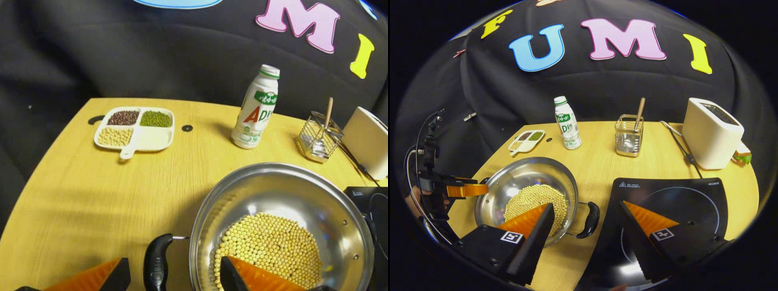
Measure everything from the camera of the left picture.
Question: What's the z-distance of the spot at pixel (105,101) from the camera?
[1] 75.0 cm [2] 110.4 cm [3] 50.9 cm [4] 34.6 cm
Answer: 3

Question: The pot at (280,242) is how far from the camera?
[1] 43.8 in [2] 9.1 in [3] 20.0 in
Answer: 2

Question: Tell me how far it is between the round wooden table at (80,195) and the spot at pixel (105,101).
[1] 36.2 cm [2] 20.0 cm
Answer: 1

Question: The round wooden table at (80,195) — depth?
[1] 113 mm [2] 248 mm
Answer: 2

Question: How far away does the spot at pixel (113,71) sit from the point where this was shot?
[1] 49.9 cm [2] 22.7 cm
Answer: 1

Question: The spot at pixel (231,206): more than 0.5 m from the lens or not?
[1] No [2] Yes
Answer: 1

